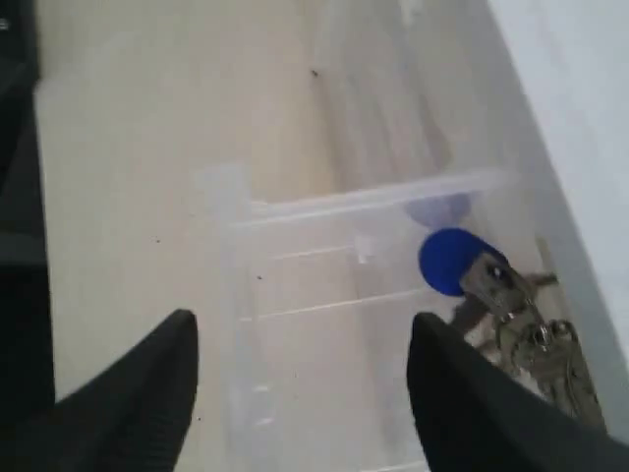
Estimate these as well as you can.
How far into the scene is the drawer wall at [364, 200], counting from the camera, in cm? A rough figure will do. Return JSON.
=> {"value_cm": 39}
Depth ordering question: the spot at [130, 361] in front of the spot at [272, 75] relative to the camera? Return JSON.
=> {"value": true}
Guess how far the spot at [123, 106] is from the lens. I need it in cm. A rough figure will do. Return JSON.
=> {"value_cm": 39}
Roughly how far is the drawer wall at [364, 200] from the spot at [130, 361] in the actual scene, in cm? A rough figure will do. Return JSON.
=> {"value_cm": 31}
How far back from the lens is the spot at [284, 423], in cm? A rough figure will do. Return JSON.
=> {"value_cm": 33}
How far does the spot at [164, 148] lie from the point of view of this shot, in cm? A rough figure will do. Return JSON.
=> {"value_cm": 38}
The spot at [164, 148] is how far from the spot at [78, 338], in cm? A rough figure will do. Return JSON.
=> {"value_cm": 15}
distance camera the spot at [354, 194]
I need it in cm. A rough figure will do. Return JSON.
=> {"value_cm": 39}
